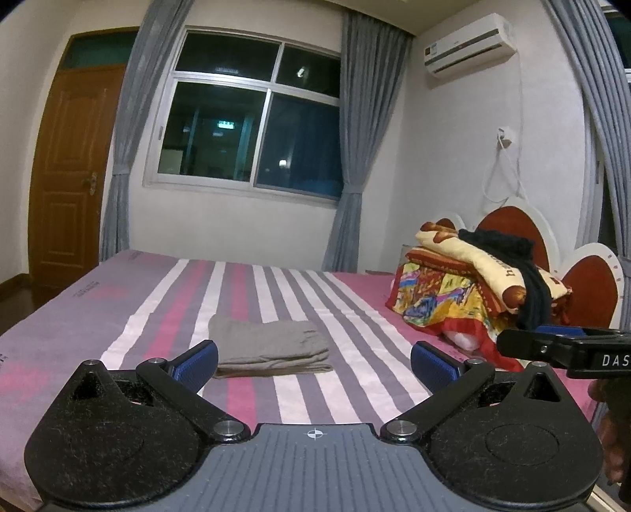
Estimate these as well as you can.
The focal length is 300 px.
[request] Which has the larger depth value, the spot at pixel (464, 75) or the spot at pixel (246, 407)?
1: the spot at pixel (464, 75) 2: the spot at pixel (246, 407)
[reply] 1: the spot at pixel (464, 75)
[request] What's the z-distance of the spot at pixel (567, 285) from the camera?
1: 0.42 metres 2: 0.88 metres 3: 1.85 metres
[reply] 2: 0.88 metres
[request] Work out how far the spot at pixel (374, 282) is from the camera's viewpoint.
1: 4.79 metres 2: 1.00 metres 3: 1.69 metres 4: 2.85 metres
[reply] 3: 1.69 metres
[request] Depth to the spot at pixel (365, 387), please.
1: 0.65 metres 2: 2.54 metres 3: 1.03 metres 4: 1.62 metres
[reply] 1: 0.65 metres
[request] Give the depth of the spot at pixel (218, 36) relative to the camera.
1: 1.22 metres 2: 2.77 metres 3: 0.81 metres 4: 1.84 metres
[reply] 4: 1.84 metres
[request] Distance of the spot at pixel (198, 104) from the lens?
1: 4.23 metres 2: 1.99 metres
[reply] 2: 1.99 metres
